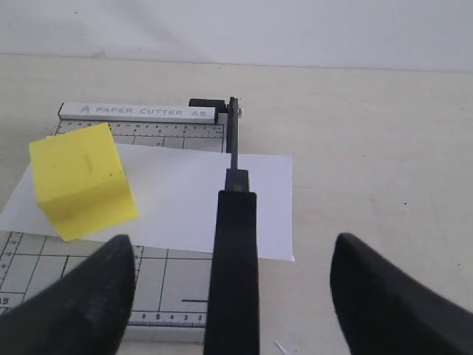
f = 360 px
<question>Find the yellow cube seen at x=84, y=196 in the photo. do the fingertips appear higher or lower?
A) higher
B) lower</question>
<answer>B</answer>
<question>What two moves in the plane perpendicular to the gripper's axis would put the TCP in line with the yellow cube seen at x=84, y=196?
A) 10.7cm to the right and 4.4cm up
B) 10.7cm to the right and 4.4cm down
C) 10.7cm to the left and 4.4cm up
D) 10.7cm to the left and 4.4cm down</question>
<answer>D</answer>
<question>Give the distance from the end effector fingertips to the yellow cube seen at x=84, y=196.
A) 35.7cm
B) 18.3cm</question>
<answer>B</answer>
